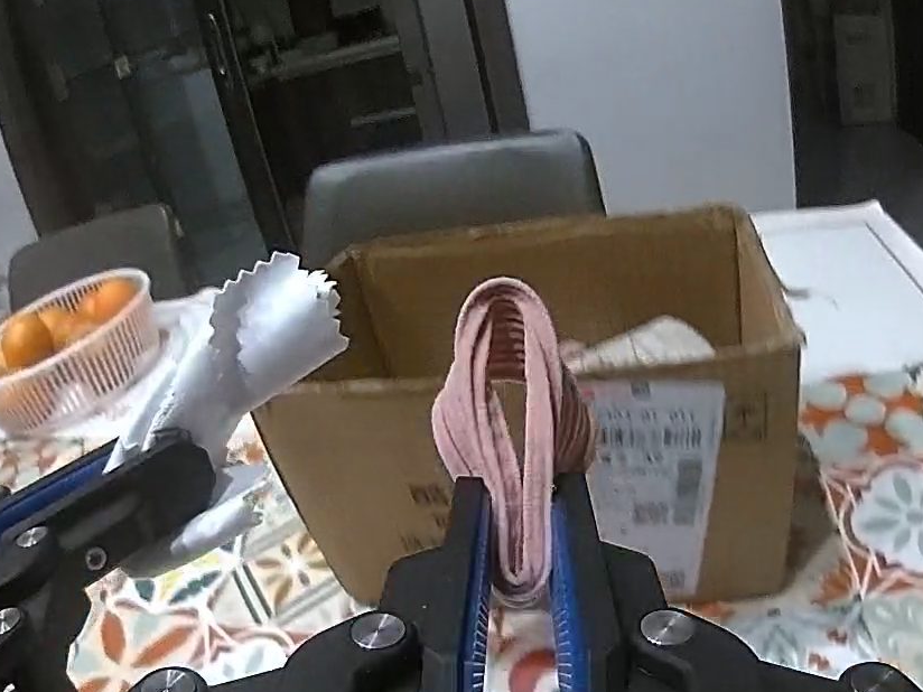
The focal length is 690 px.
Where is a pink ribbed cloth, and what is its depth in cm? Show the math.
Position in the image: (502, 327)
Edge pixels: (447, 467), (588, 409)
Span in pixels = √((588 - 447)² + (467 - 409)²) = 152 px
Actual span ≈ 2.8 cm
Distance from the camera = focal length · actual span / span in pixels = 690 · 2.8 / 152 = 12.7 cm
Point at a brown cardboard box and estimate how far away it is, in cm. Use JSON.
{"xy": [346, 439], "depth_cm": 28.5}
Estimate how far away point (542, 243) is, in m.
0.383
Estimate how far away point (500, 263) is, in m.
0.393
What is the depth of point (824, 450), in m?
0.389
